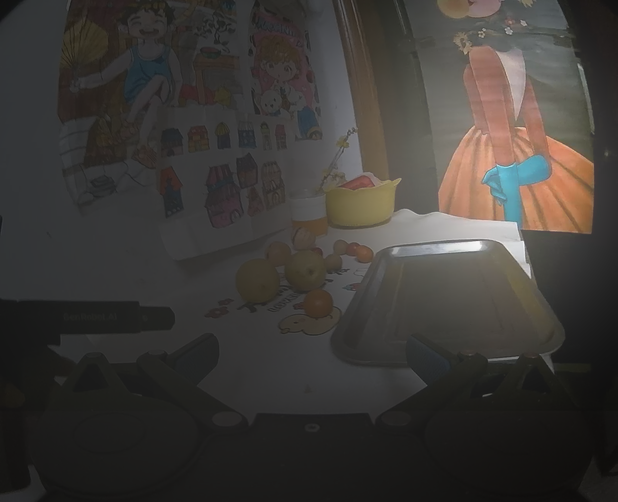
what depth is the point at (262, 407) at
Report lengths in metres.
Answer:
Approx. 0.188 m
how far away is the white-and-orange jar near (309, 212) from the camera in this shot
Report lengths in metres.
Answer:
Approx. 0.618 m
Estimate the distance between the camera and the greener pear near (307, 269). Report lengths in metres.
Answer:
Approx. 0.349 m
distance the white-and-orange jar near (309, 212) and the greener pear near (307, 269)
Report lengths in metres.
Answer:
Approx. 0.294 m
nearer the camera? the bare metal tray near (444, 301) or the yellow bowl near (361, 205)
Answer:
The bare metal tray
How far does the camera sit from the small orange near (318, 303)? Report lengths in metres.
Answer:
Approx. 0.302 m
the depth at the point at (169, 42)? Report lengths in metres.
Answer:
Approx. 0.342 m
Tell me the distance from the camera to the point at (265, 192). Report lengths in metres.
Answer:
Approx. 0.581 m
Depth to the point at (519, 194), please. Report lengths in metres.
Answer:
Approx. 0.748 m
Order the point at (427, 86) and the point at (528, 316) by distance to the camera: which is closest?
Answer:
The point at (528, 316)
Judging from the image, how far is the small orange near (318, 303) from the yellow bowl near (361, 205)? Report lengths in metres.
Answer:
Approx. 0.389 m
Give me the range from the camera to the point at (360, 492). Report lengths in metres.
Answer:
Approx. 0.036 m
